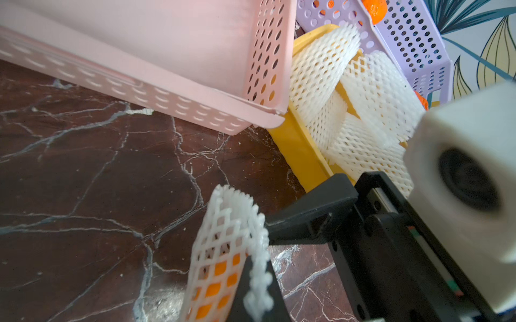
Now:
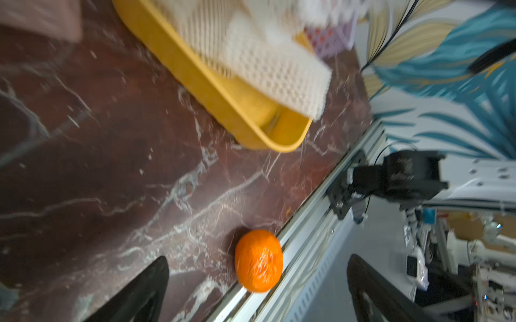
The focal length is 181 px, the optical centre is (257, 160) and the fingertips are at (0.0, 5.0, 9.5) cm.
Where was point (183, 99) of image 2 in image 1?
[289, 178]
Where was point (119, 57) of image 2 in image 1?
[253, 145]
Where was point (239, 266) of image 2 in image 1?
out of view
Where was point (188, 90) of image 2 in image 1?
[293, 173]
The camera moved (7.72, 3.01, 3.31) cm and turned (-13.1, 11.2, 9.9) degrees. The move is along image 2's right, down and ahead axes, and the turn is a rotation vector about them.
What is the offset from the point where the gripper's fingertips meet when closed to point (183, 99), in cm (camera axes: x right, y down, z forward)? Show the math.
Match in image 1: (289, 178)
Lens distortion: small
With the camera's turn undone = (289, 178) rotated by (13.1, -11.2, -9.9) degrees = (252, 134)
Parallax in x = 252 - 183 = 69 px
Pixels from centre = 252 - 257 = -5 px
Depth = (focal length · move right - pixels from centre · move ahead) / parallax = (181 · 7.72 - (-5) · 3.31) / 69 = (1397.32 - (-16.55)) / 69 = 1413.87 / 69 = 20.5 cm
Right of the camera ≈ -8.4 cm
Down from the camera ≈ -6.6 cm
From the fingertips = (right, down, depth) - fingertips = (-8.4, -6.6, 20.5) - (0.0, 5.0, 9.5) = (-8.4, -11.6, 11.0) cm
Between the fingers? no
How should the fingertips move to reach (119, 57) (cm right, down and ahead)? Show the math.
Match in image 1: (253, 145)
Lens distortion: small
With the camera's turn undone = (253, 145) rotated by (13.1, -11.2, -9.9) degrees = (209, 105)
Parallax in x = 209 - 119 = 90 px
Pixels from centre = 209 - 257 = -48 px
Depth = (focal length · move right - pixels from centre · move ahead) / parallax = (181 · 7.72 - (-48) · 3.31) / 90 = (1397.32 - (-158.88)) / 90 = 1556.2 / 90 = 17.3 cm
Right of the camera ≈ -13.2 cm
Down from the camera ≈ -9.3 cm
From the fingertips = (right, down, depth) - fingertips = (-13.2, -9.3, 17.3) - (0.0, 5.0, 9.5) = (-13.2, -14.3, 7.8) cm
Between the fingers? no
